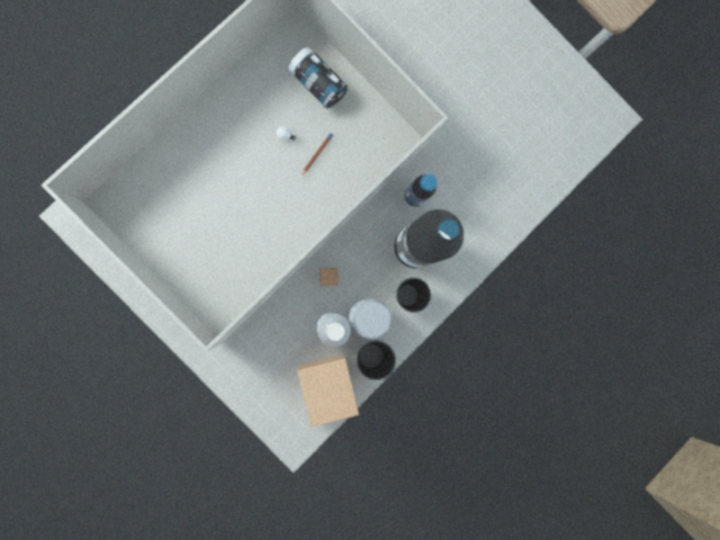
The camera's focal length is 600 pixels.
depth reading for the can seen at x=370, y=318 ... 1.1 m
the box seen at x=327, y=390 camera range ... 1.1 m
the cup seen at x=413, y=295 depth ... 1.2 m
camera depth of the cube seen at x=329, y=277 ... 1.2 m
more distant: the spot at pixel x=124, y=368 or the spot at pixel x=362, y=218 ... the spot at pixel x=124, y=368
